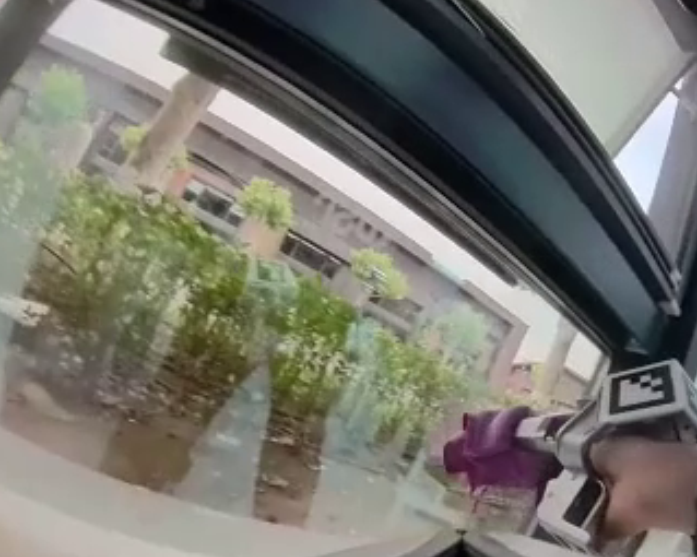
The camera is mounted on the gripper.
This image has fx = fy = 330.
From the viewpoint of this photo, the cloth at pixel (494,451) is 27.8 cm away.
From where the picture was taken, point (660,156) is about 49.0 cm away.
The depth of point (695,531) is 7.6 cm.
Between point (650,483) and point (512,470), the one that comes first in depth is point (650,483).
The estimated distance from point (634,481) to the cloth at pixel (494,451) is 16.4 cm.
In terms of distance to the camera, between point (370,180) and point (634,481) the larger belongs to point (370,180).
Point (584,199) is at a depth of 28.1 cm.
